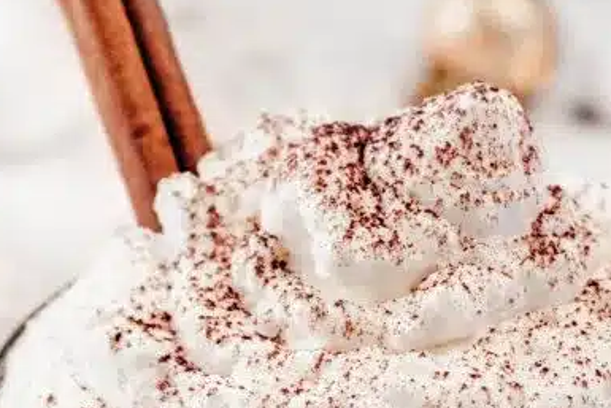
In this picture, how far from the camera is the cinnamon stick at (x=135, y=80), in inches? 14.1
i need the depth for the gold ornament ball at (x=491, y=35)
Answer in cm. 56.5
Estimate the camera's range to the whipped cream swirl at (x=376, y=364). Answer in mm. 311
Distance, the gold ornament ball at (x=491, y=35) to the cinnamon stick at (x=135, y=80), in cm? 22.0
